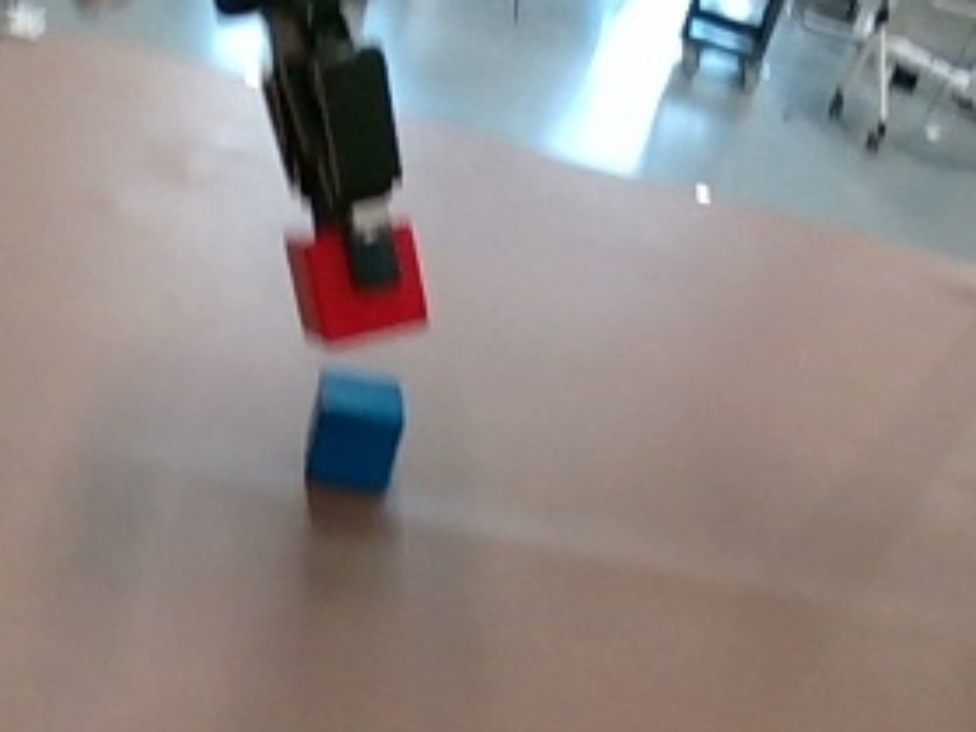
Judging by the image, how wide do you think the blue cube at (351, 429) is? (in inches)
2.2 inches
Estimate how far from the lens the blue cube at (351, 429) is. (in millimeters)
802 millimeters
